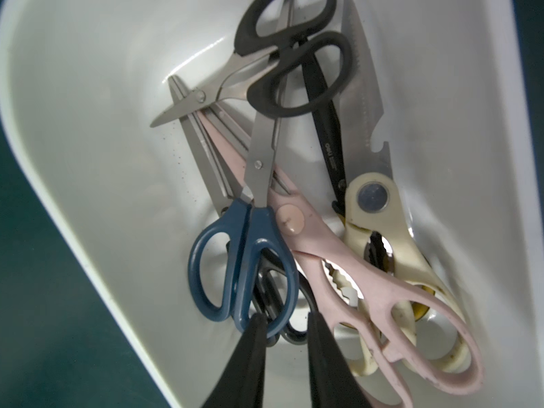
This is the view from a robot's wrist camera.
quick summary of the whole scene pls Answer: A white plastic bin holds a jumble of scissors with black, blue, pink and cream handles, piled over one another. A slim black tool lies among them. The dark tips of a gripper show at the bottom edge.
What's the range from the camera to point (197, 93)? Roughly is fine. Answer: 5 inches
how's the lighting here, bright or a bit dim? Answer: A bit dim
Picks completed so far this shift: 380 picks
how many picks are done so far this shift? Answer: 380 picks
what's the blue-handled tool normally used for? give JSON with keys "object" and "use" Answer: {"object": "blue-handled scissors", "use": "cutting paper and other thin materials"}
